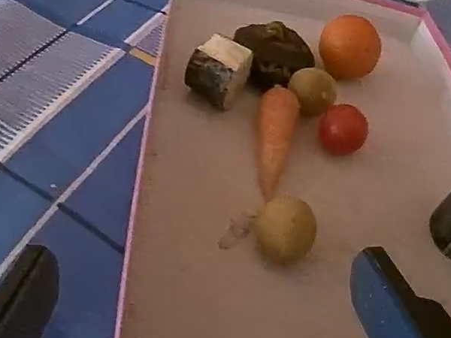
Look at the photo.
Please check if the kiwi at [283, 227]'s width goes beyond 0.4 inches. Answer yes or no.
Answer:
Yes
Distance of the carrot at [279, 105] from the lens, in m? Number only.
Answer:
0.22
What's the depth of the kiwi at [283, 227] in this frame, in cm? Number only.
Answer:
17
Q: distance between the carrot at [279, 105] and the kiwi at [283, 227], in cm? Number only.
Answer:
7
